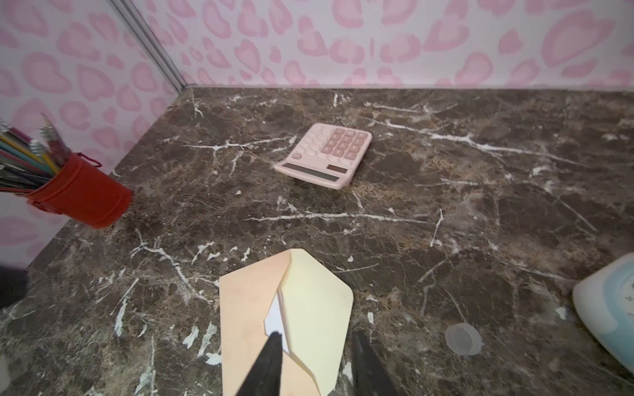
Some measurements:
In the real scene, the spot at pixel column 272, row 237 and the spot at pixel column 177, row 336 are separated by 17.2 cm, point to point.
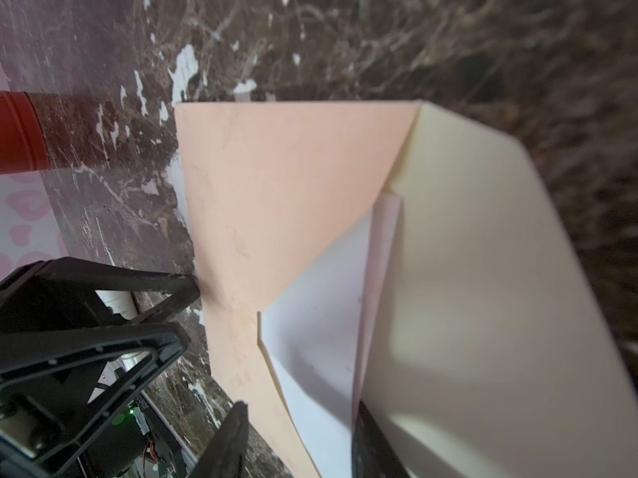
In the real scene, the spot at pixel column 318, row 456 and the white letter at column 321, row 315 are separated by 6.9 cm, point to point.
